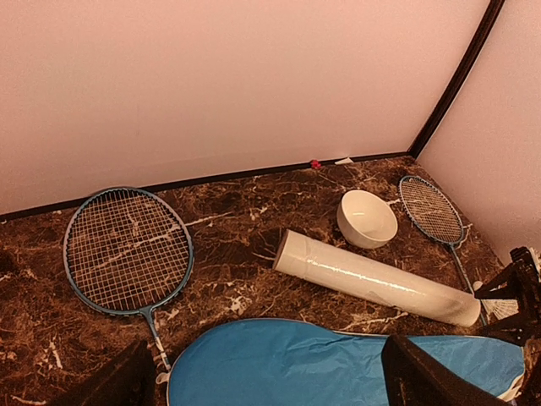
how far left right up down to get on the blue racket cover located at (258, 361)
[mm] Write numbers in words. left: ten millimetres, down: two hundred twenty-eight millimetres
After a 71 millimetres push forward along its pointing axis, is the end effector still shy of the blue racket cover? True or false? true
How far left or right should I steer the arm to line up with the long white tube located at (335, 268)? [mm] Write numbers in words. right: one hundred one millimetres
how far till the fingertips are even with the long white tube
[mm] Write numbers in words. two hundred seventy-four millimetres
